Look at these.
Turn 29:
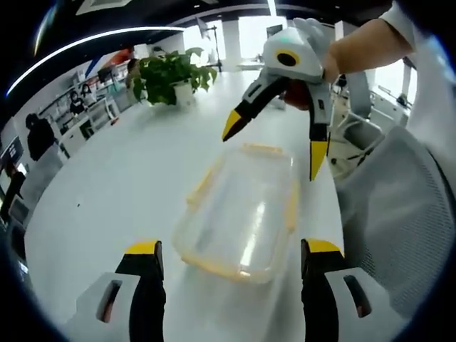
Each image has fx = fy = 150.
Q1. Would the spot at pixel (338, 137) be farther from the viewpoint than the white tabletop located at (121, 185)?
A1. yes

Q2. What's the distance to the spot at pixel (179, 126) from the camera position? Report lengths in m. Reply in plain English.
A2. Approximately 0.47m.

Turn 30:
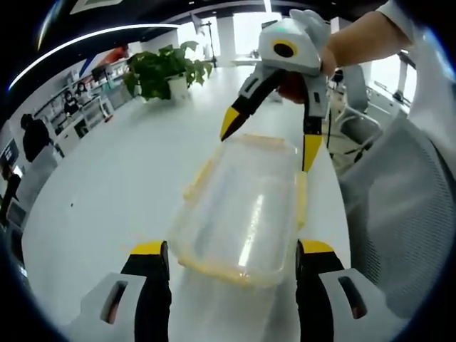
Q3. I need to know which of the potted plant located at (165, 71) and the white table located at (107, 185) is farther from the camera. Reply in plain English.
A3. The potted plant is farther.

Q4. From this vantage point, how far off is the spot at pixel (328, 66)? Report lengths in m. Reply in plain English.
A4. Looks like 0.14m.

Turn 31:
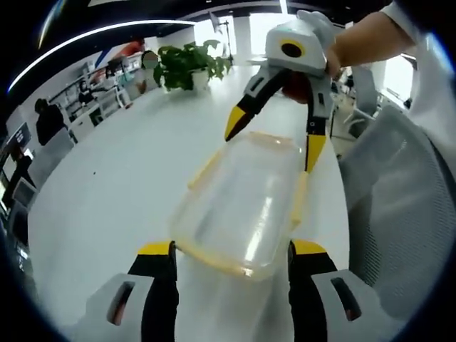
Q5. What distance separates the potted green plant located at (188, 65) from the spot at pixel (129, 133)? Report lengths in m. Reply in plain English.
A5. The distance is about 0.37m.

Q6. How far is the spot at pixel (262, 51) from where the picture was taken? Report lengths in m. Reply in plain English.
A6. Somewhere near 3.95m.

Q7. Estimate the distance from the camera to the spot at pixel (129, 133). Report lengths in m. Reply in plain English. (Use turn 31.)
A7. The camera is 0.45m from the spot at pixel (129, 133).

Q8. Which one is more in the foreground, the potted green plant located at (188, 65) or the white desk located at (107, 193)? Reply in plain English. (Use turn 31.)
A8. The white desk, by the look of it.

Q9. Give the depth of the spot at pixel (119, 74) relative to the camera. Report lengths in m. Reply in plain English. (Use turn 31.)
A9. It's 2.55m away.

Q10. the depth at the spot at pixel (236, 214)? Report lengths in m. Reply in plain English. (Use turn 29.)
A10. Approximately 0.23m.

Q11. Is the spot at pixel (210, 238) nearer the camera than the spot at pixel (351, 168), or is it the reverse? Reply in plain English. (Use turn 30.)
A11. Looks like the spot at pixel (210, 238).

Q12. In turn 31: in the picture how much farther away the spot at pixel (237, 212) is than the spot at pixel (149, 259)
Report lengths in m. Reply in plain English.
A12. Roughly 0.13m farther from the camera.

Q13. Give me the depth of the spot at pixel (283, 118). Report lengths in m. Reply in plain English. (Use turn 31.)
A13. Somewhere near 0.40m.

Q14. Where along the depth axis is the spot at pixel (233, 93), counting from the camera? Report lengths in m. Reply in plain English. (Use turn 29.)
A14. Close to 0.72m.

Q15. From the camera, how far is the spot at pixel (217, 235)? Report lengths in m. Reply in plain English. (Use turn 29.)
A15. 0.20m from the camera.

